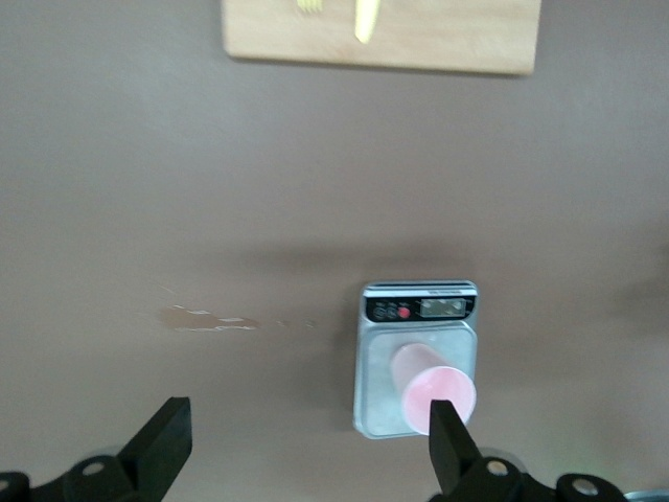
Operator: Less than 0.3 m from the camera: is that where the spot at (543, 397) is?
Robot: No
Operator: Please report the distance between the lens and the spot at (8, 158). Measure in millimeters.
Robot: 398 mm
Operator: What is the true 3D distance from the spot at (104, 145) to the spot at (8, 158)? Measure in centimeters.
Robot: 9.0 cm
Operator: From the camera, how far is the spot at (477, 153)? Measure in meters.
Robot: 0.472 m
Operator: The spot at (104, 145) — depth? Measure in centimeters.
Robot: 40.8 cm
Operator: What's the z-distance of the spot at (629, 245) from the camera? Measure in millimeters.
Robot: 535 mm
